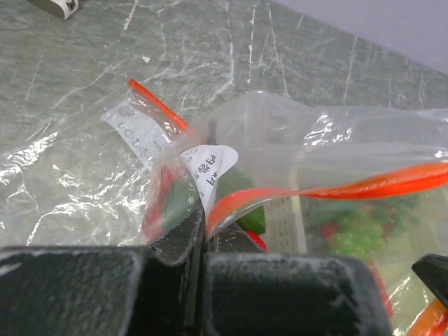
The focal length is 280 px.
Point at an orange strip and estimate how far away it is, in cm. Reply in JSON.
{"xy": [134, 84], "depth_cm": 41.5}
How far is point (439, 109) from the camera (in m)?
0.67
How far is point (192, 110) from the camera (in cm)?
43.4
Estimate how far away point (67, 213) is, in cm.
32.1
